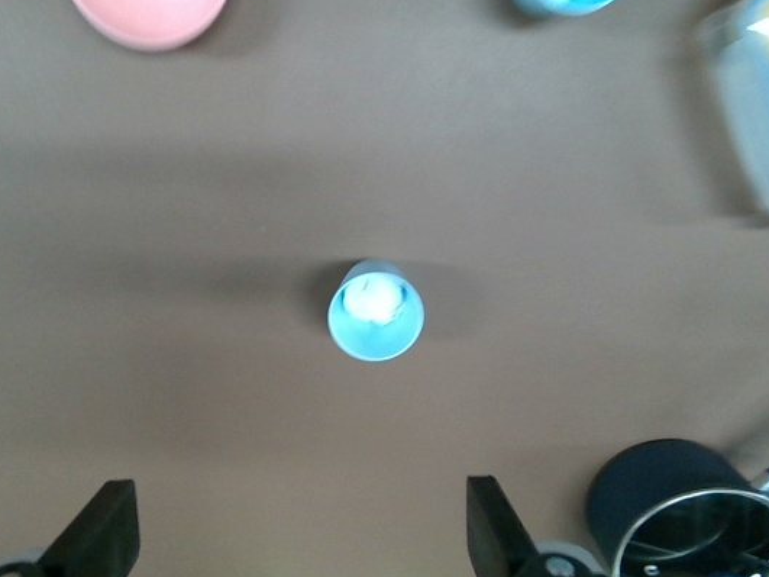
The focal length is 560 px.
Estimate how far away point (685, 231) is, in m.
0.503
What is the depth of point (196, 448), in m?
0.589
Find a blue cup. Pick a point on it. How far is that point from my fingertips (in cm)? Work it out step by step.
Where the fingertips would meet: pixel (304, 484), depth ≈ 16.4 cm
Blue cup: pixel (377, 308), depth ≈ 51.2 cm
Forward = object depth − fingertip depth = 51.2 − 16.4 = 34.8 cm
Right of the fingertips ≈ 4.4 cm
Down from the fingertips ≈ -3.5 cm
Distance = √(forward² + right² + down²) = √(34.8² + 4.4² + (-3.5)²) = 35.3 cm
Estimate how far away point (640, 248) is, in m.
0.509
